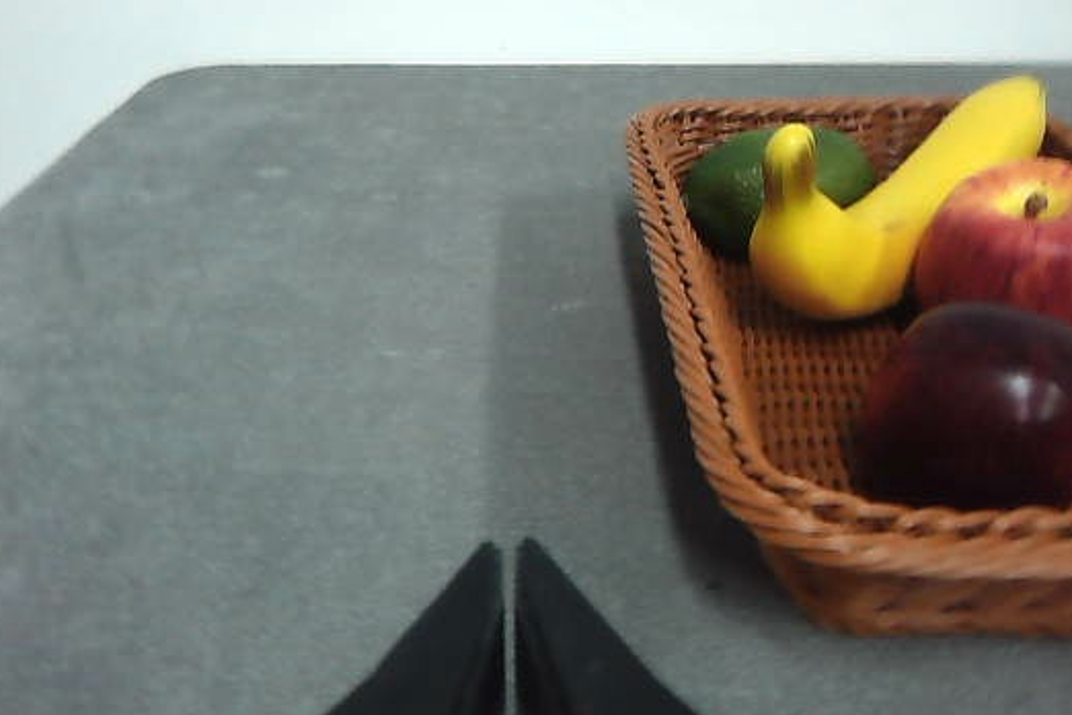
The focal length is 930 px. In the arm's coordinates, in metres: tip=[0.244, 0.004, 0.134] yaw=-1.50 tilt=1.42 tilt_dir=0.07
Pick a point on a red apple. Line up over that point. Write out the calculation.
Red apple: at (1029, 241)
Going straight down, the gripper lands: below the image
Offset right in the image ≈ 0.167 m
Offset up in the image ≈ 0.186 m
Image right, in the arm's axes = (cos(yaw), sin(yaw)) = (cos(-1.50), sin(-1.50)) = (0.071, -0.997)
Image up, in the arm's axes = (-sin(yaw), cos(yaw)) = (0.997, 0.071)
Move = offset right × image right + offset up × image up = 0.167 × (0.071, -0.997) + 0.186 × (0.997, 0.071) = (0.197, -0.153) m
New position = tip + move = (0.244, 0.004) + (0.197, -0.153) = (0.441, -0.149) m
Length of the move = √(0.197² + (-0.153)²) = 0.249 m
Lined up before moving (within 0.02 m)? 0.249 ≥ 0.02, so no
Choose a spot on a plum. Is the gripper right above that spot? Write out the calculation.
Plum: at (978, 405)
Going straight down, the gripper lands: below the image
Offset right in the image ≈ 0.125 m
Offset up in the image ≈ 0.117 m
Image right, in the arm's axes = (cos(yaw), sin(yaw)) = (cos(-1.50), sin(-1.50)) = (0.071, -0.997)
Image up, in the arm's axes = (-sin(yaw), cos(yaw)) = (0.997, 0.071)
Move = offset right × image right + offset up × image up = 0.125 × (0.071, -0.997) + 0.117 × (0.997, 0.071) = (0.126, -0.116) m
New position = tip + move = (0.244, 0.004) + (0.126, -0.116) = (0.370, -0.112) m
Length of the move = √(0.126² + (-0.116)²) = 0.171 m
Lined up (within 0.02 m)? 0.171 ≥ 0.02, so no
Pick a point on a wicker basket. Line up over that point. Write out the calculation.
Wicker basket: at (701, 366)
Going straight down, the gripper lands: below the image
Offset right in the image ≈ 0.052 m
Offset up in the image ≈ 0.130 m
Image right, in the arm's axes = (cos(yaw), sin(yaw)) = (cos(-1.50), sin(-1.50)) = (0.071, -0.997)
Image up, in the arm's axes = (-sin(yaw), cos(yaw)) = (0.997, 0.071)
Move = offset right × image right + offset up × image up = 0.052 × (0.071, -0.997) + 0.130 × (0.997, 0.071) = (0.133, -0.043) m
New position = tip + move = (0.244, 0.004) + (0.133, -0.043) = (0.377, -0.039) m
Length of the move = √(0.133² + (-0.043)²) = 0.140 m
Lined up before moving (within 0.02 m)? 0.140 ≥ 0.02, so no
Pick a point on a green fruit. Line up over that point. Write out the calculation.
Green fruit: at (742, 177)
Going straight down, the gripper lands: below the image
Offset right in the image ≈ 0.097 m
Offset up in the image ≈ 0.284 m
Image right, in the arm's axes = (cos(yaw), sin(yaw)) = (cos(-1.50), sin(-1.50)) = (0.071, -0.997)
Image up, in the arm's axes = (-sin(yaw), cos(yaw)) = (0.997, 0.071)
Move = offset right × image right + offset up × image up = 0.097 × (0.071, -0.997) + 0.284 × (0.997, 0.071) = (0.290, -0.077) m
New position = tip + move = (0.244, 0.004) + (0.290, -0.077) = (0.534, -0.073) m
Length of the move = √(0.290² + (-0.077)²) = 0.300 m
Lined up before moving (within 0.02 m)? 0.300 ≥ 0.02, so no
